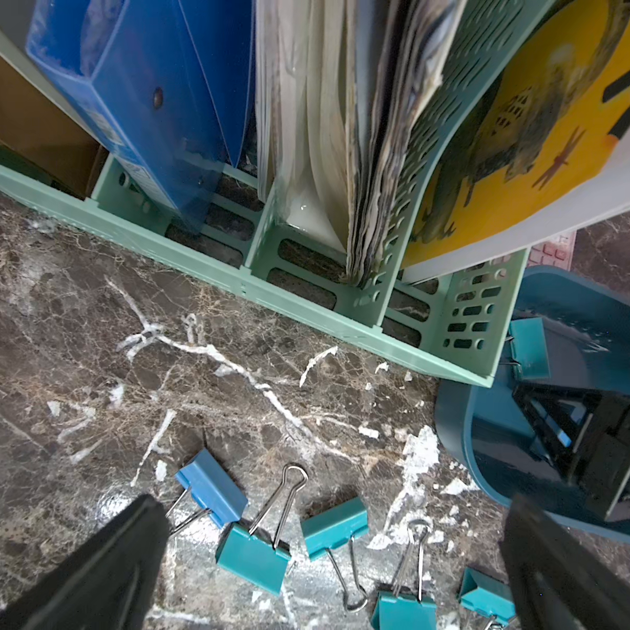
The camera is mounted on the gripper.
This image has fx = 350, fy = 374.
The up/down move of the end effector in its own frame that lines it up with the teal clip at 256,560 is 7.0 inches down.
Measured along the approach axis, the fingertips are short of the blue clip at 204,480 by 4.2 inches.
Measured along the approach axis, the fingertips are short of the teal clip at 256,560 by 3.6 inches.
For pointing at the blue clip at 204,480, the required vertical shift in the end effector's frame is down.
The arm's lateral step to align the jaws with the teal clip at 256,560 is 2.1 inches left.
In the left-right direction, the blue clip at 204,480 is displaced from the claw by 3.5 inches left.
